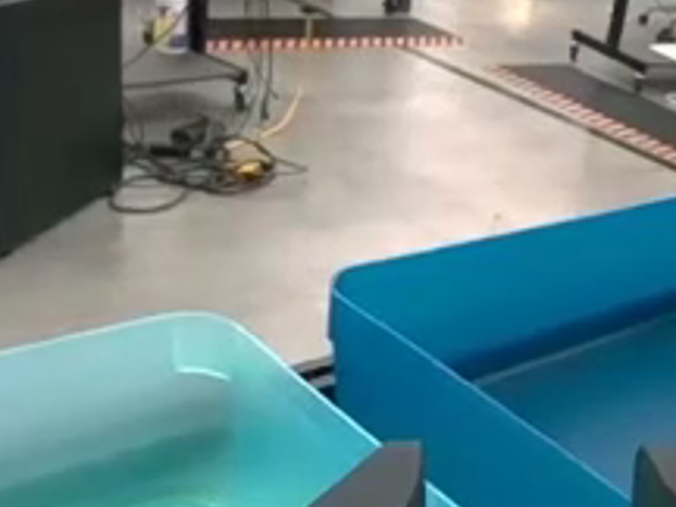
- From this vantage point, how far off is the spot at (505, 317) in meters? Round it. Just the number.
= 0.4
- does the spot at (533, 117) exceed 5.5 m in distance from the camera
= no
- depth of the spot at (29, 208)
(in meters) Round it. Just the number.
= 2.5
- Of the two, the spot at (395, 505) and the spot at (655, 164), which is closest to the camera?
= spot at (395, 505)
